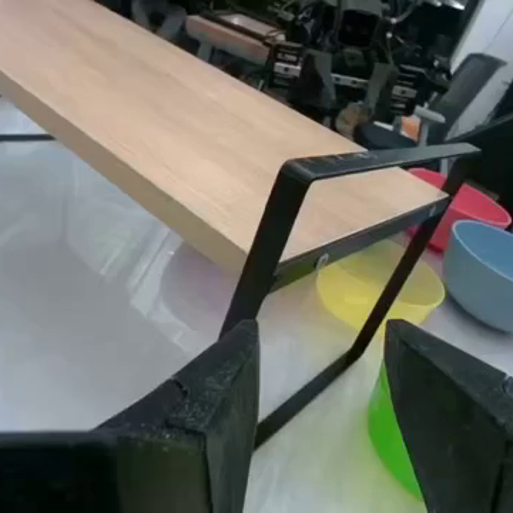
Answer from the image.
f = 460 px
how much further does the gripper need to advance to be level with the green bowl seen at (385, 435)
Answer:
5.5 inches
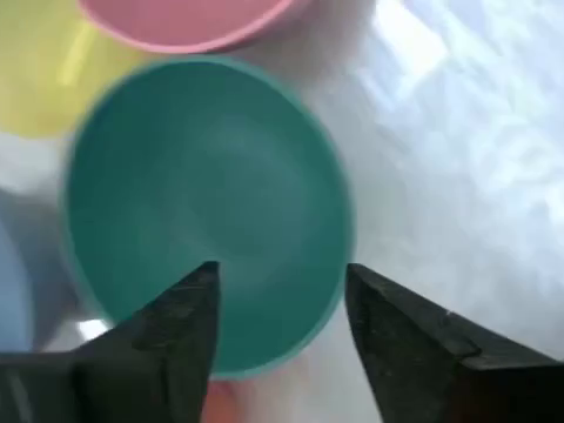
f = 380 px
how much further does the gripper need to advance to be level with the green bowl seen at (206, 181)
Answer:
5.8 inches
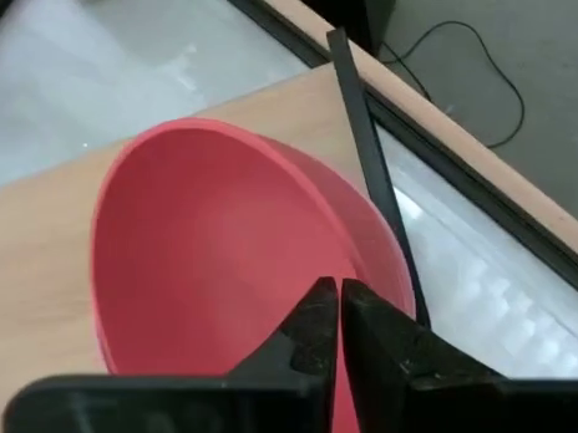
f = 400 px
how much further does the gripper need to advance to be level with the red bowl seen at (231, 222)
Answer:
2.7 inches
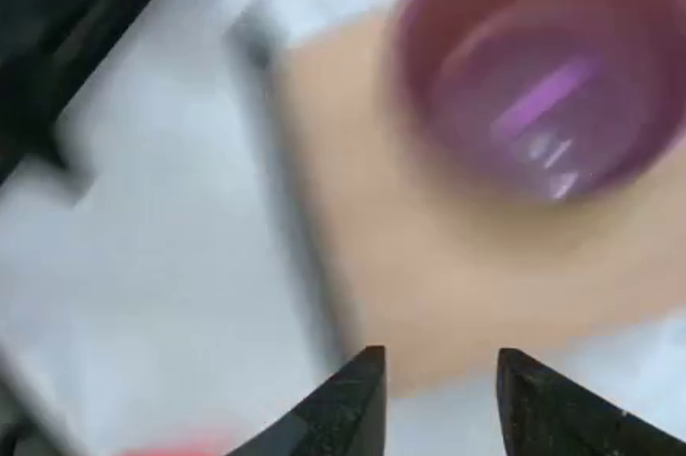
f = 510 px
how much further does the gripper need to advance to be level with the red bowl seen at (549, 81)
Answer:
5.4 inches
